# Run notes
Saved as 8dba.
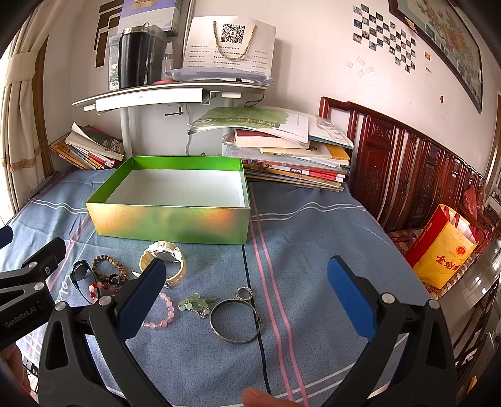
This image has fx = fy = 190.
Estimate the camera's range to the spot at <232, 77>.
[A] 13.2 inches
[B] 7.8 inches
A
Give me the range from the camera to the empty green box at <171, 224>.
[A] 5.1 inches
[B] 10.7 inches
B
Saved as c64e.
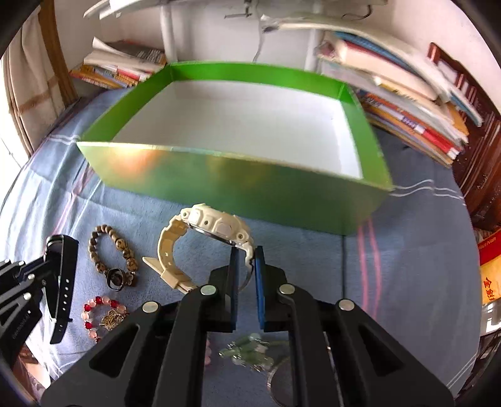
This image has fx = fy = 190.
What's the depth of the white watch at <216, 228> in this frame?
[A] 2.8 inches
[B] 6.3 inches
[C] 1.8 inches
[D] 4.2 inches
D
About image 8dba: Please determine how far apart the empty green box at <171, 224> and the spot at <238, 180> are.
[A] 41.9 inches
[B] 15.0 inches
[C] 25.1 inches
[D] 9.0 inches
D
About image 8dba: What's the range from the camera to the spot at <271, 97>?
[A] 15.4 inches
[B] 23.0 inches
B
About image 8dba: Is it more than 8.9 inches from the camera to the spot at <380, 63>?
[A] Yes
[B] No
A
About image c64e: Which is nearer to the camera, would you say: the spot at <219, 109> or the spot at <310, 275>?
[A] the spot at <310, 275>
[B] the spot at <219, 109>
A
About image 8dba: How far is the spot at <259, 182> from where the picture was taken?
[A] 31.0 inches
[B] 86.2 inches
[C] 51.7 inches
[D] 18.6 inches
D
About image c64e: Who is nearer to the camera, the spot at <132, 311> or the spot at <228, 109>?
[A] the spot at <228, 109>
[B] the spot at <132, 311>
B
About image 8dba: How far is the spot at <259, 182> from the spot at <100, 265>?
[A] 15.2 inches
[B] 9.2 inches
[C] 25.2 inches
A
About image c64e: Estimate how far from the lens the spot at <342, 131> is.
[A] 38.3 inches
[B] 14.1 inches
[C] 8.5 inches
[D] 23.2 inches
C
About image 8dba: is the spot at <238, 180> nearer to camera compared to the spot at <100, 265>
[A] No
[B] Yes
A
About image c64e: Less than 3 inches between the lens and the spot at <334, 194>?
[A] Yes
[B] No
B
